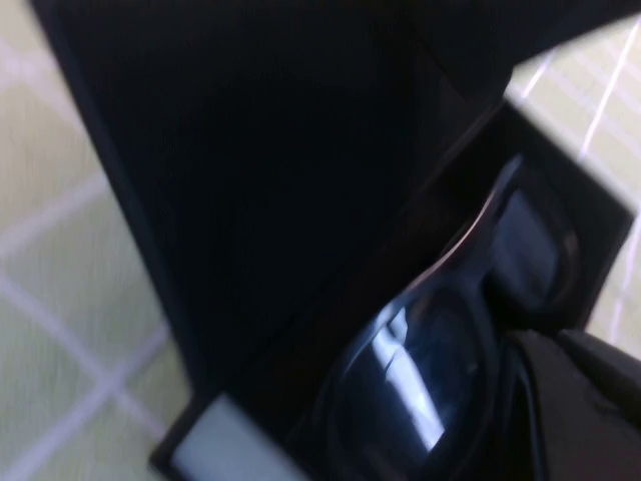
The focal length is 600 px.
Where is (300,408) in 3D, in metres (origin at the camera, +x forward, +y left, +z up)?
(0.140, 0.004, -0.037)

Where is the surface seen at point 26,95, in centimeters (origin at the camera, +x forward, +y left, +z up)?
(16.4, 7.8, 4.1)

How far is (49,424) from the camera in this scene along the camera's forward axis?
0.124 metres

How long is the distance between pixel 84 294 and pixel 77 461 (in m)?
0.038

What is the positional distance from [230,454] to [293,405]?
0.018 metres

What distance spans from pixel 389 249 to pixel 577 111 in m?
0.191

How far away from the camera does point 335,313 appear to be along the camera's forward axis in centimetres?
16.2

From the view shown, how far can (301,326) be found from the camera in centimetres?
15.6

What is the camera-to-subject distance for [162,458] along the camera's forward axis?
131 millimetres

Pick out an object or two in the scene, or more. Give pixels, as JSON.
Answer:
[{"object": "greyish lens", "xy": [421, 371]}]

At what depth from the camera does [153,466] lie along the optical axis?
129 millimetres

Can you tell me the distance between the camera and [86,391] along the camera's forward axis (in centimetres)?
13.1

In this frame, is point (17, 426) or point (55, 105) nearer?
point (17, 426)

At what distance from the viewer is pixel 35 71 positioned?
170 millimetres

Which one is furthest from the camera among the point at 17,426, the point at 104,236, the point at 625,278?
the point at 625,278

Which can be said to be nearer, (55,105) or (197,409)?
(197,409)

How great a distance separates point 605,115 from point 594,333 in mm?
157

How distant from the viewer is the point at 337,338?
15.7 cm
